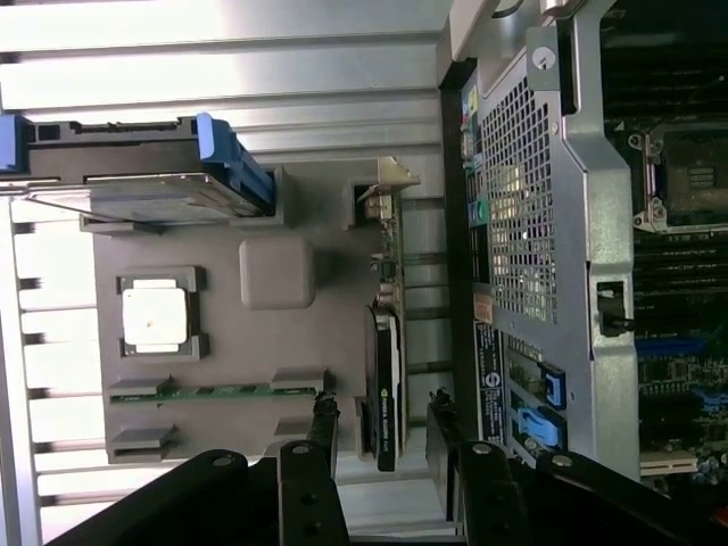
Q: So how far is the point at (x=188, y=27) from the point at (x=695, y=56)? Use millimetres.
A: Best guess: 351 millimetres.
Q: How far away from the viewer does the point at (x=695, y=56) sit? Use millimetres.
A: I'd say 303 millimetres.
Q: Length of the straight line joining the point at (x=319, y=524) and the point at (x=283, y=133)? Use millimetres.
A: The distance is about 286 millimetres.
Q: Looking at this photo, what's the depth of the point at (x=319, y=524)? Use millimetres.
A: It's roughly 75 millimetres from the lens.
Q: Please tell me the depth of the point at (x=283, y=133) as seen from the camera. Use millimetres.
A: That's 318 millimetres.
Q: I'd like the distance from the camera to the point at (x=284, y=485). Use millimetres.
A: 88 millimetres from the camera.
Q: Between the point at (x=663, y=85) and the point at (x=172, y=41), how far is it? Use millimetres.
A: That's roughly 343 millimetres.
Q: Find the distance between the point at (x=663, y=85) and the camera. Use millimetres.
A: About 304 millimetres from the camera.
